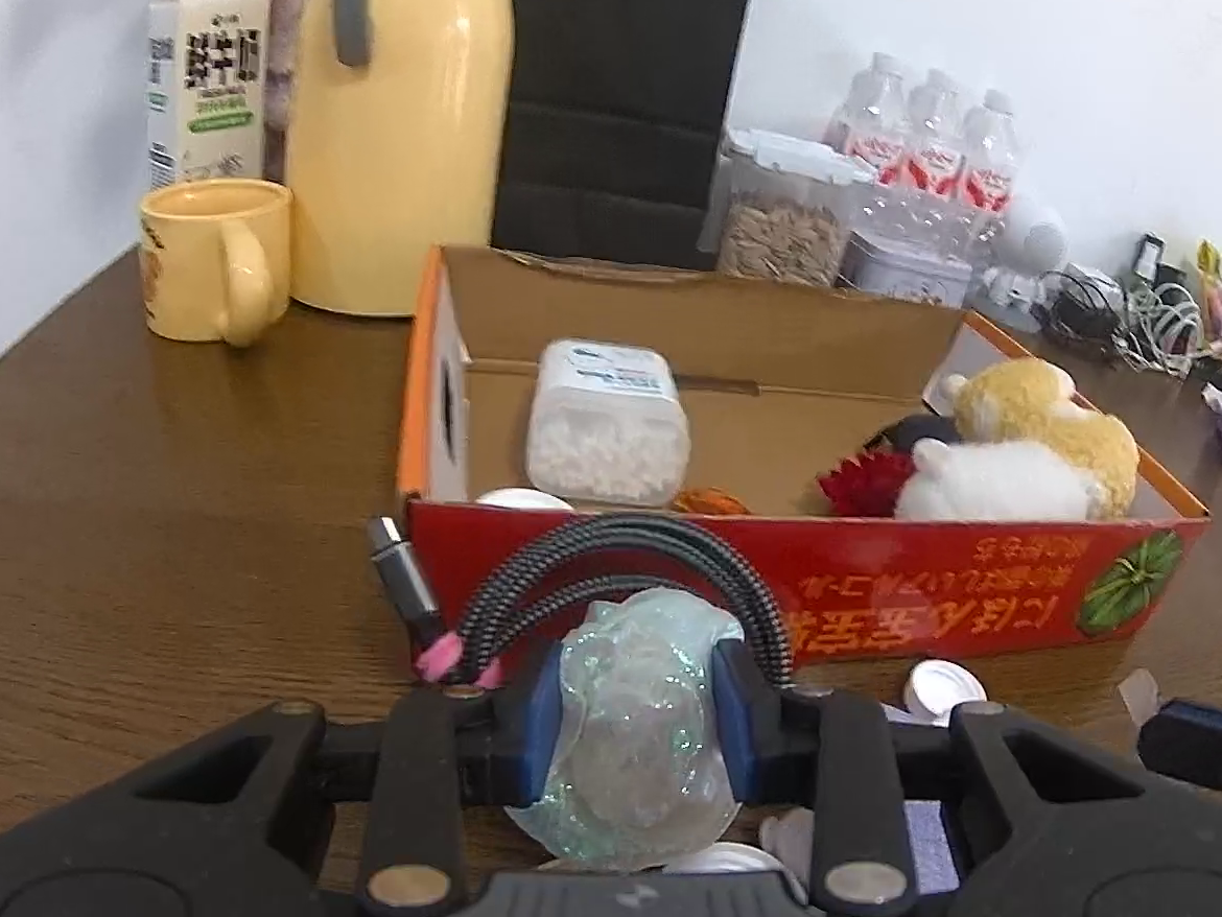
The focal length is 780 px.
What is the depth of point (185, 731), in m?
0.20
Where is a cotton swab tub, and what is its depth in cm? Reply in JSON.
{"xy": [608, 427], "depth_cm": 32.2}
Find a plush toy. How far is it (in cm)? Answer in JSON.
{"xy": [1023, 448], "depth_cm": 28.9}
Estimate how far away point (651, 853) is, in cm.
13.7
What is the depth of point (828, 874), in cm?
6.2
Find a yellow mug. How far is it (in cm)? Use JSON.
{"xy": [211, 260], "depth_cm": 37.2}
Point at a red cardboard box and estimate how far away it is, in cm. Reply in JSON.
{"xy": [855, 563], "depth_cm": 23.7}
